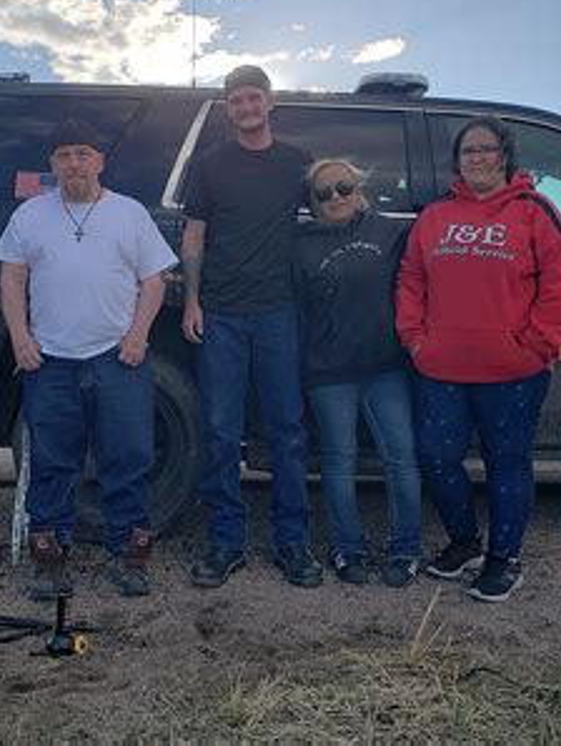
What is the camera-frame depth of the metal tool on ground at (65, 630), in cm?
282.8
